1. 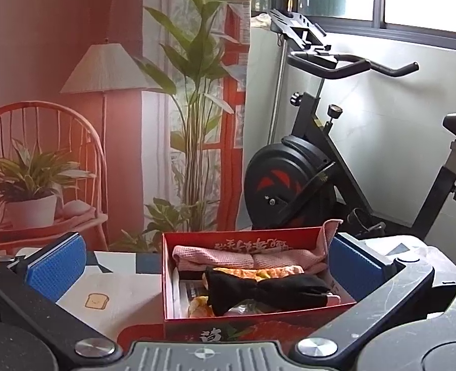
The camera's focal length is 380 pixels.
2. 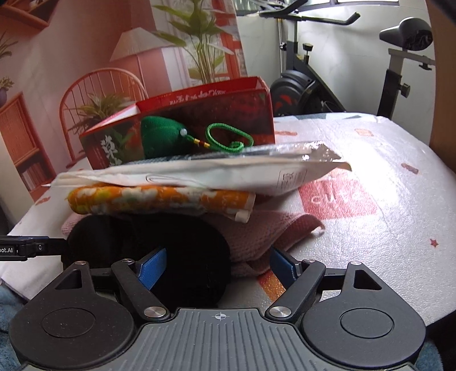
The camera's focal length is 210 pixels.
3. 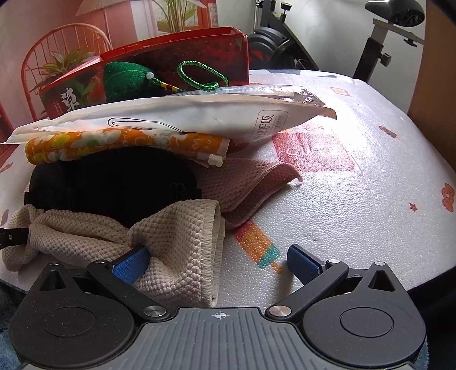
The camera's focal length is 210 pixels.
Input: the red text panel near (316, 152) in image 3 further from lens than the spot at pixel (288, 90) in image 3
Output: yes
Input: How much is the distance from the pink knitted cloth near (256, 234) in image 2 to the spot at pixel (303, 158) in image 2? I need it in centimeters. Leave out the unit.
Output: 7.7
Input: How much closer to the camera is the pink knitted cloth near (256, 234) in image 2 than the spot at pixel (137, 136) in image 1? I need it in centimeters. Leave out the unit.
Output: 84.8
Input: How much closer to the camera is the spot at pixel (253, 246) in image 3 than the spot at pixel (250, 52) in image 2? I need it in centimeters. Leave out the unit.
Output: 100.5
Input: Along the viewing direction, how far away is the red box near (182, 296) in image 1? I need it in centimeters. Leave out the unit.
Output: 60.6
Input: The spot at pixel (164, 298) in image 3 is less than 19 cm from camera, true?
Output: yes
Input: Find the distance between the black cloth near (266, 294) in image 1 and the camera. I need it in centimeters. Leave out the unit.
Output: 55.6
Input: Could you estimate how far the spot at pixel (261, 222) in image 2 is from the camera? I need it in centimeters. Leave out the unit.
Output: 19.0
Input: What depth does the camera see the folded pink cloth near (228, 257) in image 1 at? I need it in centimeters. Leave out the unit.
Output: 66.6
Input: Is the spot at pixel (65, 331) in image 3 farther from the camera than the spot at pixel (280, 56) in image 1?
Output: no
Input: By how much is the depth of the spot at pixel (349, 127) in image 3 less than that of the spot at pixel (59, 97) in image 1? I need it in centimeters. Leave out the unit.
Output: 57.6
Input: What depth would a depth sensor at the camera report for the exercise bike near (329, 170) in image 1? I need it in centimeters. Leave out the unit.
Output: 134.8
